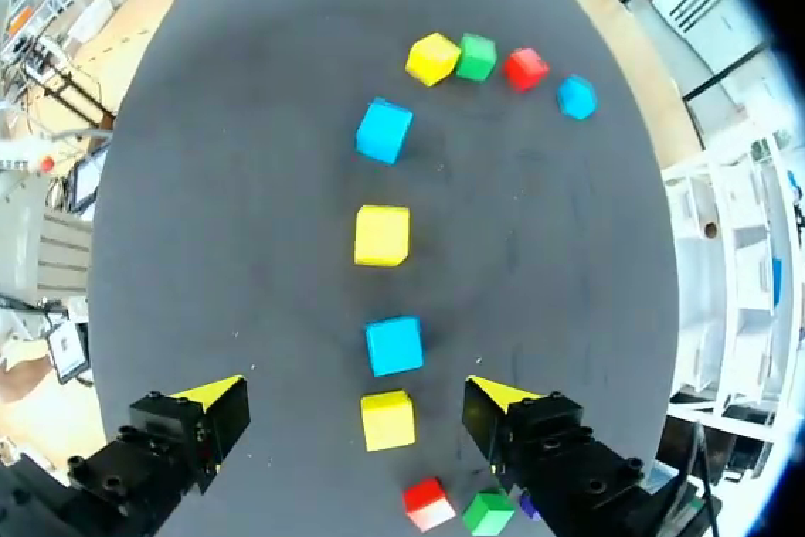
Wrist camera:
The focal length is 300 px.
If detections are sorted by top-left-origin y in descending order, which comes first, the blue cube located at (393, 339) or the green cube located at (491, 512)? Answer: the green cube
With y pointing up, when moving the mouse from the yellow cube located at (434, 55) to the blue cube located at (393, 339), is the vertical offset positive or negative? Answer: negative
